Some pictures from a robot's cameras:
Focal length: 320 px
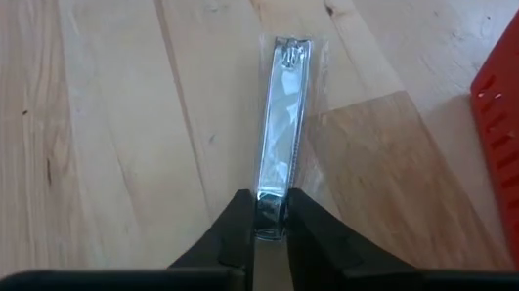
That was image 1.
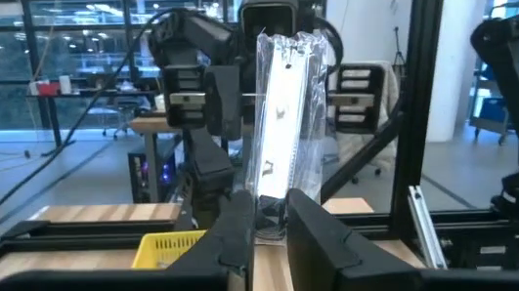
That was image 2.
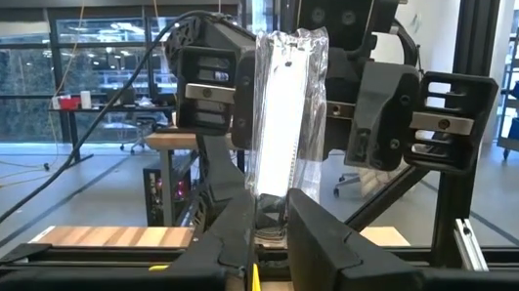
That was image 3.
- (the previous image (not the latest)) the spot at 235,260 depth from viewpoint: 0.060 m.
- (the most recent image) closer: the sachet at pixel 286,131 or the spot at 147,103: The sachet at pixel 286,131.
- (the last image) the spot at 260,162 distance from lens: 0.109 m.
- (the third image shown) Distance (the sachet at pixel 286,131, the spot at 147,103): 4.208 m.
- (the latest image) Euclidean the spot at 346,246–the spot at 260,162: 0.048 m.
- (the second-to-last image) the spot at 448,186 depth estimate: 2.797 m.
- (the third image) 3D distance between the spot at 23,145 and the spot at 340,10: 5.274 m.
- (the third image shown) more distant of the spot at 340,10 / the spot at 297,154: The spot at 340,10.
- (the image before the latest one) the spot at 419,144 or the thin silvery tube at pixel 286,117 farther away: The spot at 419,144.
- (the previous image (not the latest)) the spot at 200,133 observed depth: 0.555 m.
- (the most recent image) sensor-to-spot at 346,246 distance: 0.068 m.
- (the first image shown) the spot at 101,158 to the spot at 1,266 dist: 0.043 m.
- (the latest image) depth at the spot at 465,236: 0.482 m.
